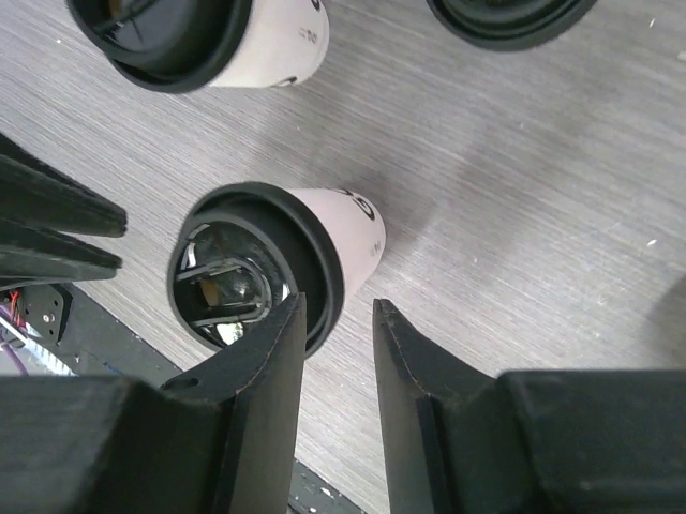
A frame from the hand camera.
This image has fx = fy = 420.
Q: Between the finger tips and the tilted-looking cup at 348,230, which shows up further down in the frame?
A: The finger tips
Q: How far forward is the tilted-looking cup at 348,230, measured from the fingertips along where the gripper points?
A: 2.4 inches
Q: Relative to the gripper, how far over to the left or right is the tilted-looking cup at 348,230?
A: Right: 0.2 inches
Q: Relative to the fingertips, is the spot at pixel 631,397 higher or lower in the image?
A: Lower
